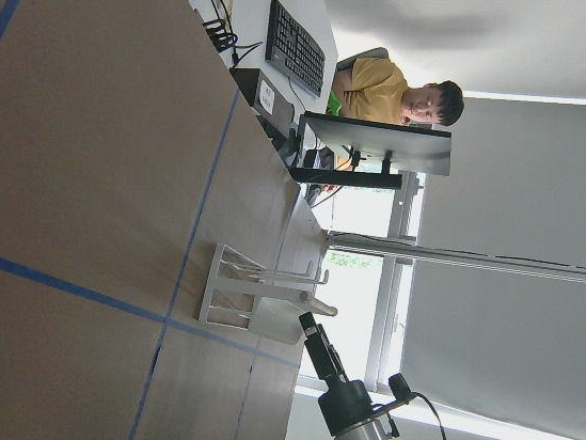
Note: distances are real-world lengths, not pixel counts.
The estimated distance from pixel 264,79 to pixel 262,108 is 0.06 meters.
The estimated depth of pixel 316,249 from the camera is 1.45 meters.
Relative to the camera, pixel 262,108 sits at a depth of 1.04 meters.
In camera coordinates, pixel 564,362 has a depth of 2.28 meters.
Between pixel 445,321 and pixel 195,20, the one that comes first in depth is pixel 195,20.
